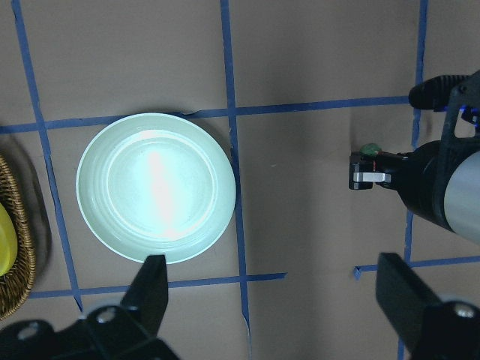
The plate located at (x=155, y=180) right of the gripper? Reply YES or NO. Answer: NO.
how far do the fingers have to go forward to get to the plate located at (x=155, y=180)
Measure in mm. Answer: 292
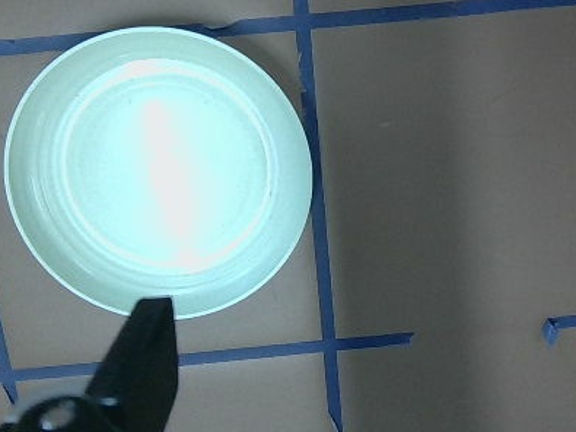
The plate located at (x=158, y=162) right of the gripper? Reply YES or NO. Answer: NO.
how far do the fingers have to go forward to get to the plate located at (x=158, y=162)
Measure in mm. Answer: 295
